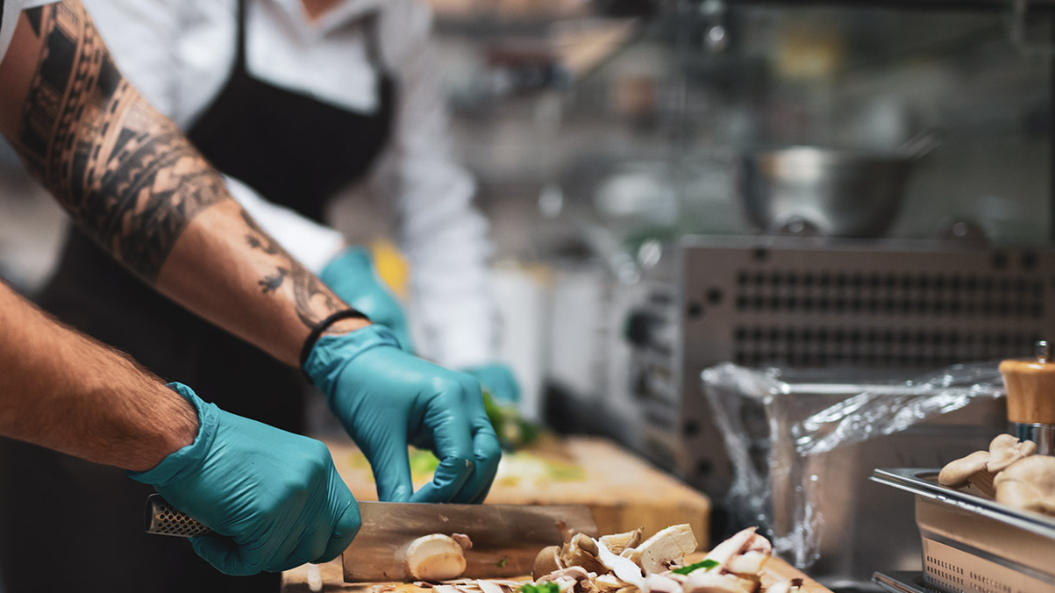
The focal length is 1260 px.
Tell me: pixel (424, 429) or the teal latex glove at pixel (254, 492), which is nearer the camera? The teal latex glove at pixel (254, 492).
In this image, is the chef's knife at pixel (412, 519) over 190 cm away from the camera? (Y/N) N.
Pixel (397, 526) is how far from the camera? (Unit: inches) 37 in.
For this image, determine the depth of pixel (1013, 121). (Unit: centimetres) 137 cm.
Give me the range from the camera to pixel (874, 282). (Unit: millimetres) 1190 mm.
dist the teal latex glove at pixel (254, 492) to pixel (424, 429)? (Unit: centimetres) 23 cm.
